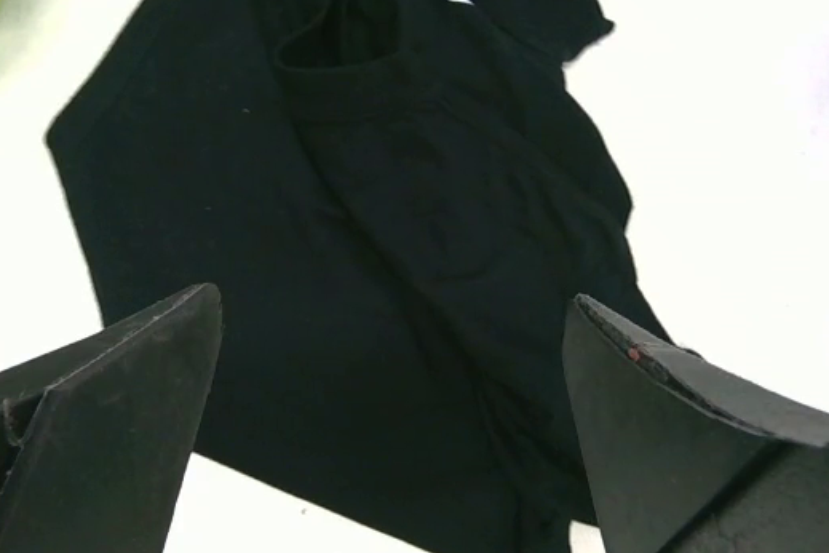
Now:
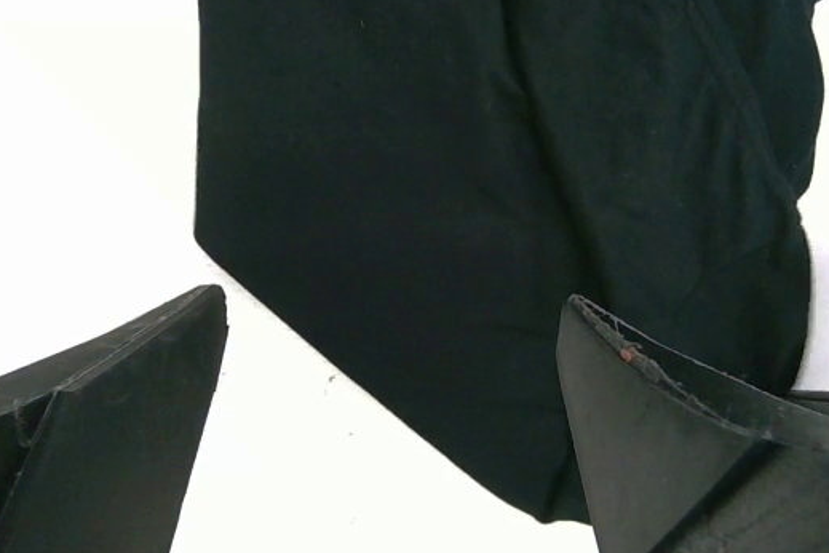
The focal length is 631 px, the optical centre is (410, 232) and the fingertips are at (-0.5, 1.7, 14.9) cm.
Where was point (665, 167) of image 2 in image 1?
[486, 233]
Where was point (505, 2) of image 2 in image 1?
[310, 154]
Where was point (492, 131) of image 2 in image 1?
[335, 255]
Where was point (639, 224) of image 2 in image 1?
[480, 283]
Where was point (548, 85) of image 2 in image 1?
[362, 204]
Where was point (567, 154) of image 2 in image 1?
[402, 251]
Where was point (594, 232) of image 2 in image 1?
[439, 305]
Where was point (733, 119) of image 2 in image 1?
[528, 171]
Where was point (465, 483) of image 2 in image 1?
out of view
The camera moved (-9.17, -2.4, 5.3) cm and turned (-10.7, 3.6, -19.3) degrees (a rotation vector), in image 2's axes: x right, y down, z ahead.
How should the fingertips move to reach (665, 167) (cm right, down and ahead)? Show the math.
In image 1: (486, 233)
Lens distortion: small
Without the rotation = (486, 233) rotated by (10.7, -3.6, 19.3) degrees = (463, 135)
Shift in x = 463 - 665 = -202 px
Pixels from centre = 463 - 410 = 53 px
Depth = (focal length * move right - pixels from centre * move ahead) / shift = (631 * (-9.17) - 53 * 5.3) / (-202) = (-5786.27 - 280.9) / (-202) = -6067.17 / (-202) = 30.0 cm
Right of the camera = (x - centre x) * depth / focal length = (665 - 410) * 30.0 / 631 = 12.1 cm
Down from the camera = (y - centre y) * depth / focal length = (167 - 232) * 30.0 / 631 = -3.1 cm
Offset = (right, down, depth) - fingertips = (12.1, -3.1, 30.0) - (-0.5, 1.7, 14.9) = (12.6, -4.8, 15.1) cm
Is that point where the fingertips would close? no
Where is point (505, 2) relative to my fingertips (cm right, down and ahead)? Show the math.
In image 1: (310, 154)
Lens distortion: small
Without the rotation = (310, 154) rotated by (10.7, -3.6, 19.3) degrees = (318, -7)
Shift in x = 318 - 505 = -187 px
Pixels from centre = 318 - 410 = -92 px
Depth = (focal length * move right - pixels from centre * move ahead) / shift = (631 * (-9.17) - (-92) * 5.3) / (-187) = (-5786.27 - (-487.6)) / (-187) = -5298.67 / (-187) = 28.3 cm
Right of the camera = (x - centre x) * depth / focal length = (505 - 410) * 28.3 / 631 = 4.3 cm
Down from the camera = (y - centre y) * depth / focal length = (2 - 232) * 28.3 / 631 = -10.3 cm
Offset = (right, down, depth) - fingertips = (4.3, -10.3, 28.3) - (-0.5, 1.7, 14.9) = (4.8, -12.0, 13.4) cm
Is that point where the fingertips would close? no
